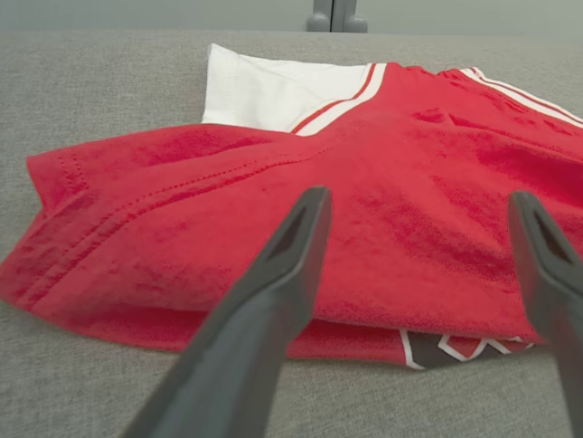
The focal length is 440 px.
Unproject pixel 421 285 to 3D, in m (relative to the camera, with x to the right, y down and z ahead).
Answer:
(0.053, 0.027, 0.175)

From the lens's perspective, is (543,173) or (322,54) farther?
(322,54)

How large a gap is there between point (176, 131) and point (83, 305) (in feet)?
0.274

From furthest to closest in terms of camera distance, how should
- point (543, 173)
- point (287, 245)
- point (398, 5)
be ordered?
point (398, 5) → point (543, 173) → point (287, 245)

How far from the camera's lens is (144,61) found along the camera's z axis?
34.0 centimetres

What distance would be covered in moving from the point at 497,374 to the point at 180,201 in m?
0.150

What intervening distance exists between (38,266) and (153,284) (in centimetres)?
4.3

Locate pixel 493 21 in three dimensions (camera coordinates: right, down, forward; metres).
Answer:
(0.389, -0.391, 0.774)

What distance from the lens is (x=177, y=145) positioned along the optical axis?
0.216m

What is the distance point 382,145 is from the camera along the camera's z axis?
202mm

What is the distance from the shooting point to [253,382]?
0.073 meters

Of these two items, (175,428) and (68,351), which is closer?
(175,428)

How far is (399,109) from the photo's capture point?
0.907 ft

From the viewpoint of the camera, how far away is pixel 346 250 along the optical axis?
0.593 feet

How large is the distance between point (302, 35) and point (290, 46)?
0.109 ft

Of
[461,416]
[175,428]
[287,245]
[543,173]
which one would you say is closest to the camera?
[175,428]

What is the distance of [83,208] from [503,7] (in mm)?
849

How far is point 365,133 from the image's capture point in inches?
8.25

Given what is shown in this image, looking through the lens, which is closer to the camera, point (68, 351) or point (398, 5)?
point (68, 351)

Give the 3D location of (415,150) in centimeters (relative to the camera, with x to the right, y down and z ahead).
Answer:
(5.9, -3.3, 20.4)

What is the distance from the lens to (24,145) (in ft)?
0.874

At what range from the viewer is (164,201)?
0.596ft

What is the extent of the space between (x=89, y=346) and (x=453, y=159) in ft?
0.567
